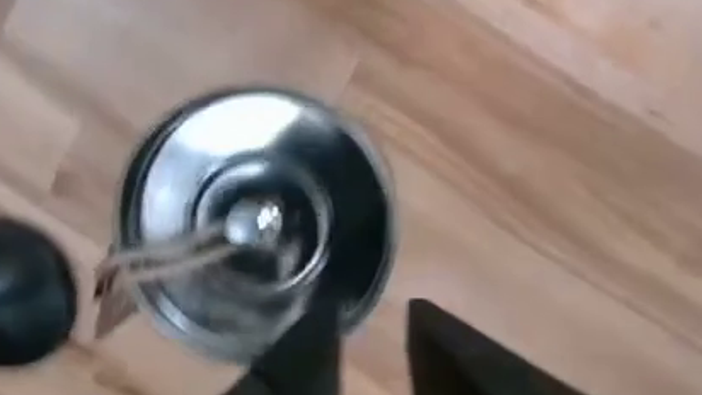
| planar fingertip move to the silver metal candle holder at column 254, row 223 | 3.2 cm left, 0.1 cm up. |
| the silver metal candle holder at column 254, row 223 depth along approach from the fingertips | 5.0 cm. |
